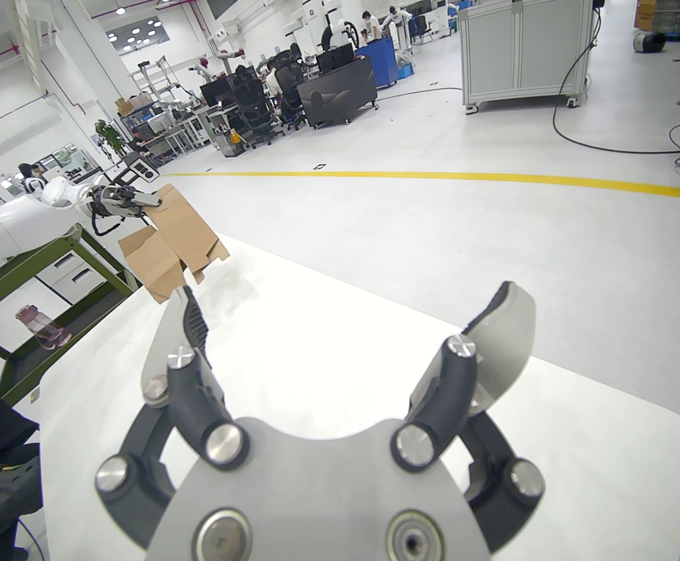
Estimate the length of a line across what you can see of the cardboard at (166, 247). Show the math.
Actual size ≈ 15.7 cm
Endpoints: (135, 274), (201, 217)
Apparent size = √((201 - 135)² + (274 - 217)²) = 87 px
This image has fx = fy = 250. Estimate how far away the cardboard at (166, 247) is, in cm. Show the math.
Depth = focal length × actual size / apparent size = 250 × 15.7 / 87 = 45.1 cm
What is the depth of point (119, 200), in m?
0.49
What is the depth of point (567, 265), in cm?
100.3
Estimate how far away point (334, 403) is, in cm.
32.0
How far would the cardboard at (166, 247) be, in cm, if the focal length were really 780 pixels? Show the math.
Depth = focal length × actual size / apparent size = 780 × 15.7 / 87 = 140.8 cm
